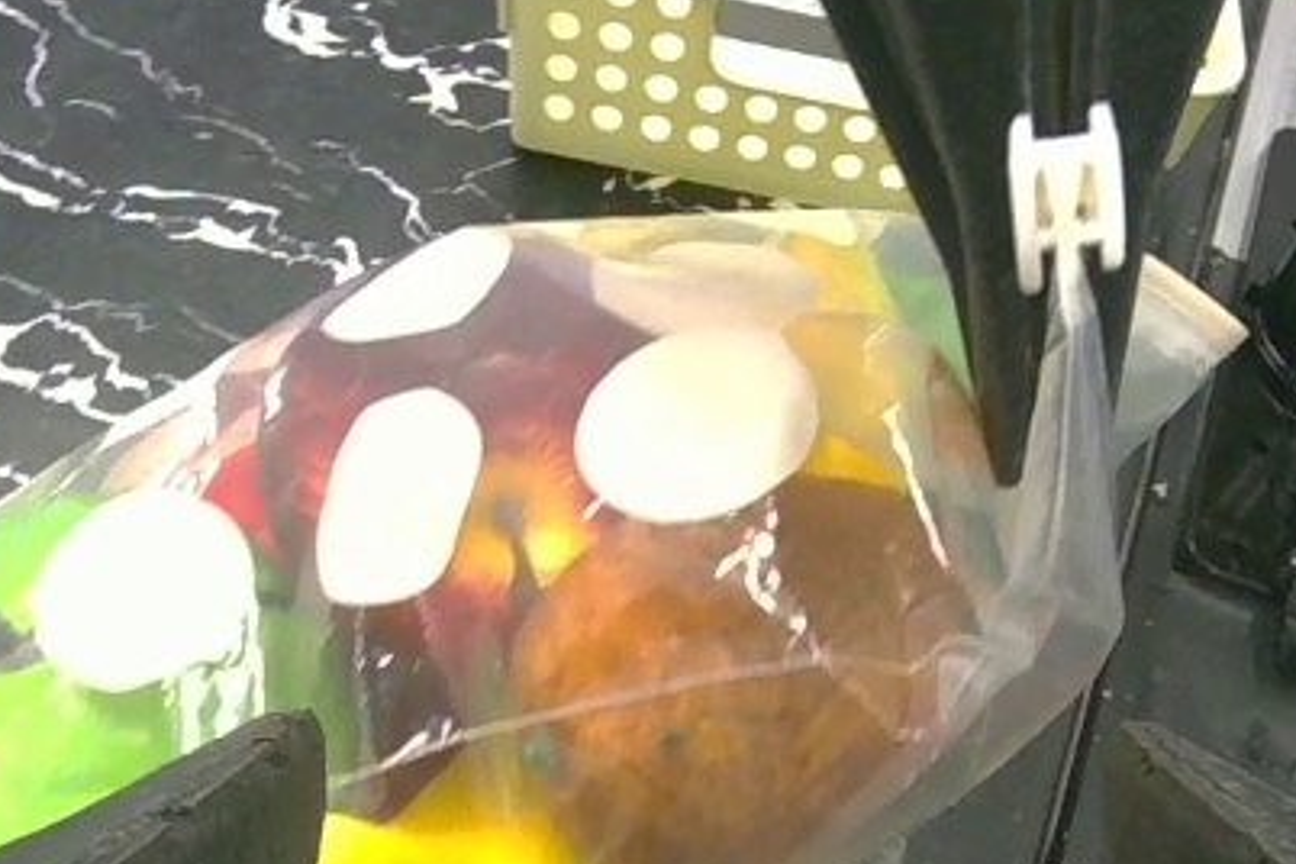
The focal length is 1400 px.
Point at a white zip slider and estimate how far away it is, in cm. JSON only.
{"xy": [1062, 169], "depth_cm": 13.4}
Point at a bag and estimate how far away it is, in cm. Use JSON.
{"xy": [569, 517], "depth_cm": 16.6}
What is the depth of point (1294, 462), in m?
0.40
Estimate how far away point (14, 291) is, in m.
0.38
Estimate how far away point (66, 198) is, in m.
0.40
